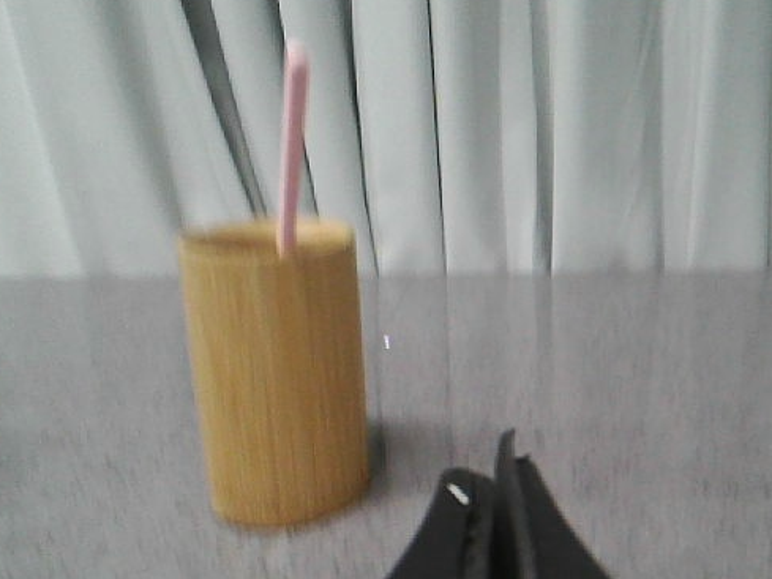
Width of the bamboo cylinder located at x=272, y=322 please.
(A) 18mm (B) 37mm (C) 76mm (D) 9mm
(C) 76mm

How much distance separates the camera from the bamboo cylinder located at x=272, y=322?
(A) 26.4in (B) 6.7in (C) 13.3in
(C) 13.3in

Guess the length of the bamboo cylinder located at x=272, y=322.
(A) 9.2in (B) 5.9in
(B) 5.9in

